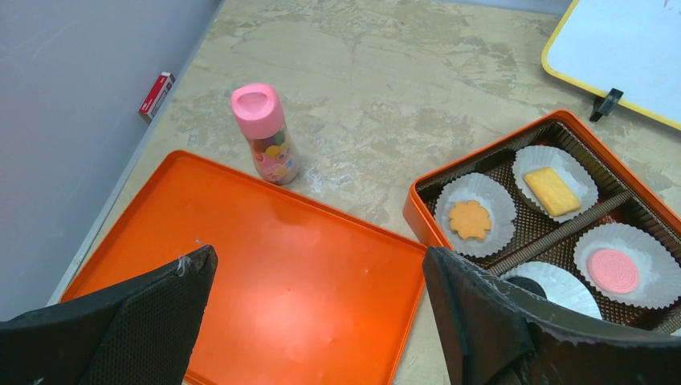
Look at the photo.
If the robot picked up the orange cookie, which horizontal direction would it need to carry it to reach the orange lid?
left
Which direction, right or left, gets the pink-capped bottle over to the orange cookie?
right
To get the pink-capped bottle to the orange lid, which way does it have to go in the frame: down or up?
down
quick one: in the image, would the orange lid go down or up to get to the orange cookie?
up
